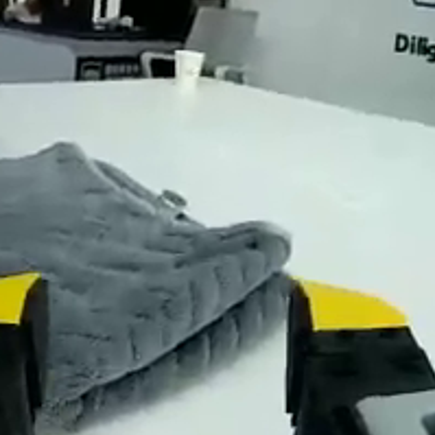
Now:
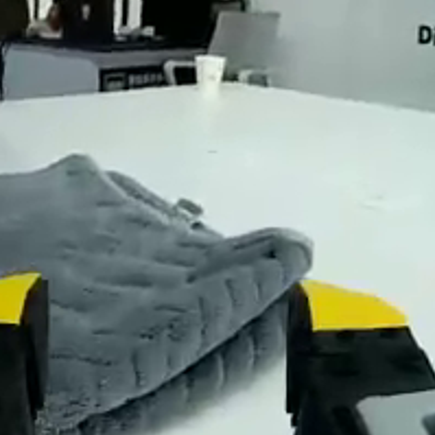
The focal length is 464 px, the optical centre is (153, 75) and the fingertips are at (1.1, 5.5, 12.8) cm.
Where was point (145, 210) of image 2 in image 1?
[131, 200]
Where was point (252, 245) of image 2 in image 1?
[236, 237]
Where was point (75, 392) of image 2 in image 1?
[78, 365]
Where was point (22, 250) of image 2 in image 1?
[15, 232]
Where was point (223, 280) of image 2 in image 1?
[211, 267]
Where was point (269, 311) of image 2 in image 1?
[251, 297]
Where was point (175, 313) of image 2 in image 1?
[168, 295]
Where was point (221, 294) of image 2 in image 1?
[209, 279]
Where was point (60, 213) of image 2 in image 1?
[50, 198]
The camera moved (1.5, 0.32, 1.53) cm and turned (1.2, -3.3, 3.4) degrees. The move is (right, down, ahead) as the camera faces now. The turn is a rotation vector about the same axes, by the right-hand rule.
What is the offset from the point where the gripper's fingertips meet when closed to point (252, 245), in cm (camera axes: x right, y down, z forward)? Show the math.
In image 1: (236, 237)
Lens distortion: significant, but it mostly cancels in the depth
Without the rotation = (236, 237) rotated by (-1.2, 3.3, -3.4) degrees = (275, 244)
Parallax in x = 275 - 252 = 23 px
Pixels from centre = 275 - 153 = 122 px
Depth = (focal length * move right - pixels from centre * move ahead) / parallax = (464 * 1.5 - 122 * 1.53) / 23 = (696 - 186.66) / 23 = 509.34 / 23 = 22.1 cm
Right of the camera ≈ 5.1 cm
Down from the camera ≈ 8.7 cm
From the fingertips = (right, down, depth) - fingertips = (5.1, 8.7, 22.1) - (1.1, 5.5, 12.8) = (4.0, 3.2, 9.3) cm
Would the fingertips close on that exact spot? no
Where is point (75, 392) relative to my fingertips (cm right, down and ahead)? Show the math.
In image 1: (78, 365)
Lens distortion: too large to triangulate
Estimated depth ≈ 13.9 cm
Right of the camera ≈ -2.8 cm
Down from the camera ≈ 11.6 cm
From the fingertips = (right, down, depth) - fingertips = (-2.8, 11.6, 13.9) - (1.1, 5.5, 12.8) = (-3.9, 6.1, 1.1) cm
Would the fingertips close on that exact spot? no
